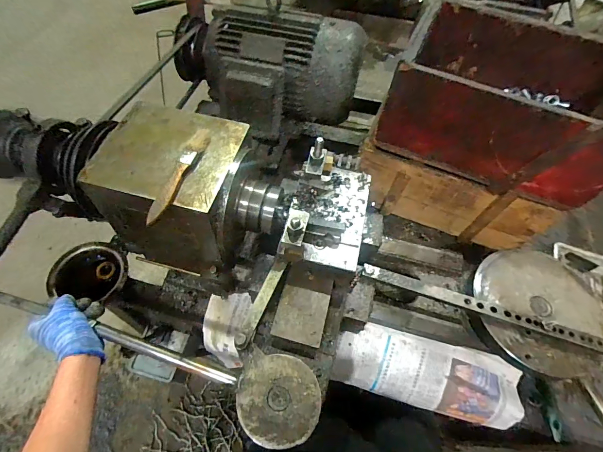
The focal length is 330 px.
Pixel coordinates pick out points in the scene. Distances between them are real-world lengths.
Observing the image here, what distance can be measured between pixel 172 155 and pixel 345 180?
26.7 centimetres

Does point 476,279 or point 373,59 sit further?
point 373,59

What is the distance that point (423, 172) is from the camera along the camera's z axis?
63.1 centimetres

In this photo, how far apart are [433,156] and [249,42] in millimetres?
399

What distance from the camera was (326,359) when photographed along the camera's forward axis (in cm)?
44.2

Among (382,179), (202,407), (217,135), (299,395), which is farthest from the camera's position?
(202,407)

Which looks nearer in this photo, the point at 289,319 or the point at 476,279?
the point at 289,319

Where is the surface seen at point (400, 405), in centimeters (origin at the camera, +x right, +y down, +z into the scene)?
(17.2, 31.6, 58.3)

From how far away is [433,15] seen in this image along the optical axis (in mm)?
575

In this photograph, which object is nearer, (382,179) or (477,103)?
(477,103)

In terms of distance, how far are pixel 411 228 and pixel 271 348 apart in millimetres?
446

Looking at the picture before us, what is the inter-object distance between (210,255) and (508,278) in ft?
1.503

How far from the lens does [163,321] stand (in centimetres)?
64.0

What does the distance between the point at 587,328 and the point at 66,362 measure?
711 mm

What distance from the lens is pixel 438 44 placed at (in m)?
0.673

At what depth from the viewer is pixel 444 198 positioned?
662 millimetres

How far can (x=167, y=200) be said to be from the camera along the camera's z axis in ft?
1.220

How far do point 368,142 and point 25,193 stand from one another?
0.577m

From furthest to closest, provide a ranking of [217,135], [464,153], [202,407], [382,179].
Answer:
[202,407] > [382,179] > [464,153] > [217,135]

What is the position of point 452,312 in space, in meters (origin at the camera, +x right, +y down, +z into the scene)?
(0.235, 0.137, 0.532)

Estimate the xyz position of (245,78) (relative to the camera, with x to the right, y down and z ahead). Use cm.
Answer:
(-10.2, -26.3, 58.7)

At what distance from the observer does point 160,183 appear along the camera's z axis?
16.00 inches

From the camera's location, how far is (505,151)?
540mm
